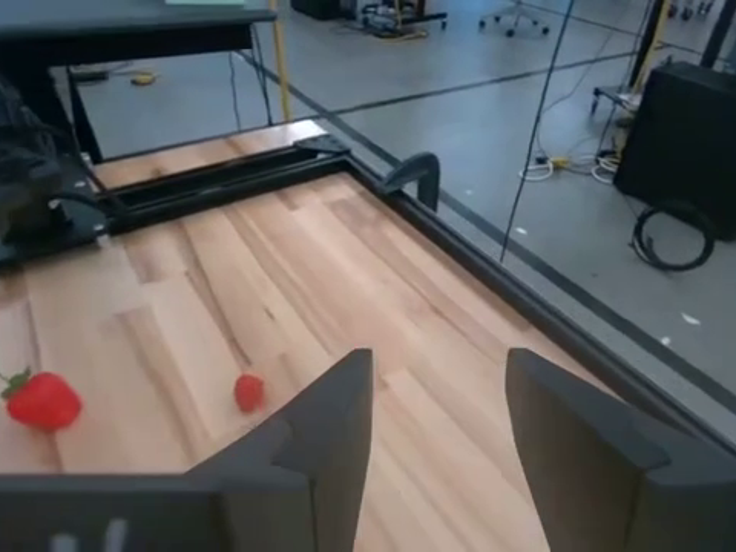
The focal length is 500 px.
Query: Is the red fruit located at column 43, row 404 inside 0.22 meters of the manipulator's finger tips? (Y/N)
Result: N
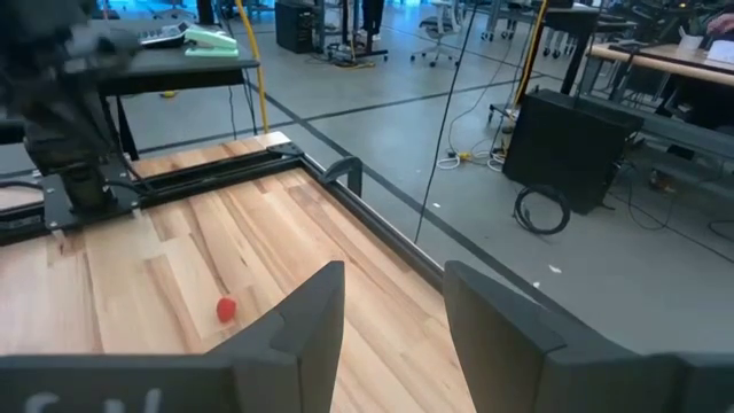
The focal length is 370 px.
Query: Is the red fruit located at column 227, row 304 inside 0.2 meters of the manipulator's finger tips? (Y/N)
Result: N
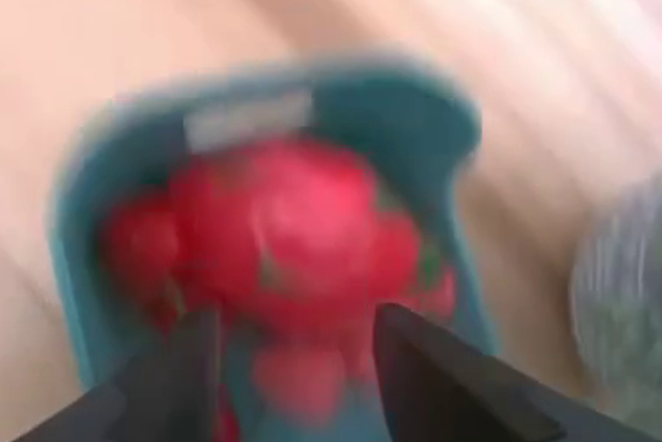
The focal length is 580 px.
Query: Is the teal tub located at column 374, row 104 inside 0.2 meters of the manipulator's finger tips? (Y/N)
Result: Y
